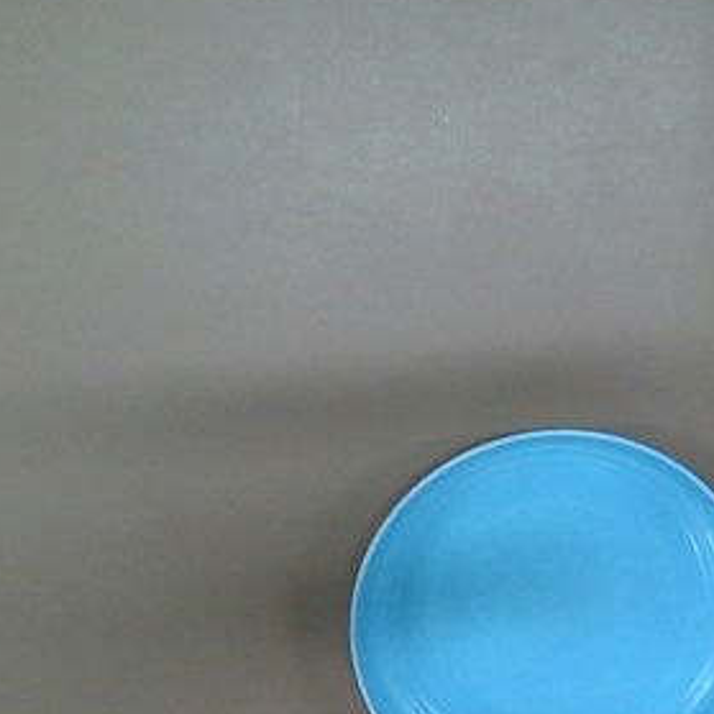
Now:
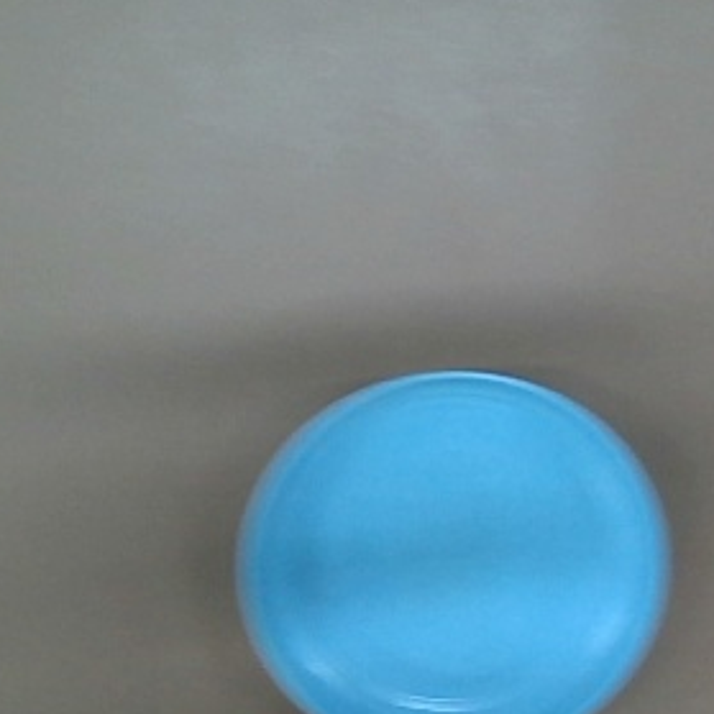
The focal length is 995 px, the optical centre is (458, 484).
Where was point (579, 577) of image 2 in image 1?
[675, 632]
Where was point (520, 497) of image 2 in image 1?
[620, 553]
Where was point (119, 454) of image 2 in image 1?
[230, 504]
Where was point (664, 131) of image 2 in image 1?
out of view
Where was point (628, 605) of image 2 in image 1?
out of view
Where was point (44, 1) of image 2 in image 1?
[183, 73]
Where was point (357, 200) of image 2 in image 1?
[471, 263]
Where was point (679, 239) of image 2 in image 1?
out of view
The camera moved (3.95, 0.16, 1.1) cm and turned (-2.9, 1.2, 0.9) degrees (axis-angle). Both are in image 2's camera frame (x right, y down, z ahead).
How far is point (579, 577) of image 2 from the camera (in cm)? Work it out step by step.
In image 1: (675, 632)
Lens distortion: small
With the camera's turn undone = (675, 632) rotated by (2.9, -1.2, -0.9) degrees = (654, 577)
Disparity in x = 654 - 579 = 75 px
Pixels from centre = 654 - 458 = 196 px
Depth = (focal length × move right - pixels from centre × move ahead) / disparity = (995 × 3.95 - 196 × 1.1) / 75 = (3930.25 - 215.6) / 75 = 3714.65 / 75 = 49.5 cm
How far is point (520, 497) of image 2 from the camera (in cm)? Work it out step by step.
In image 1: (620, 553)
Lens distortion: small
With the camera's turn undone = (620, 553) rotated by (2.9, -1.2, -0.9) degrees = (599, 500)
Disparity in x = 599 - 520 = 79 px
Pixels from centre = 599 - 458 = 141 px
Depth = (focal length × move right - pixels from centre × move ahead) / disparity = (995 × 3.95 - 141 × 1.1) / 79 = (3930.25 - 155.1) / 79 = 3775.15 / 79 = 47.8 cm
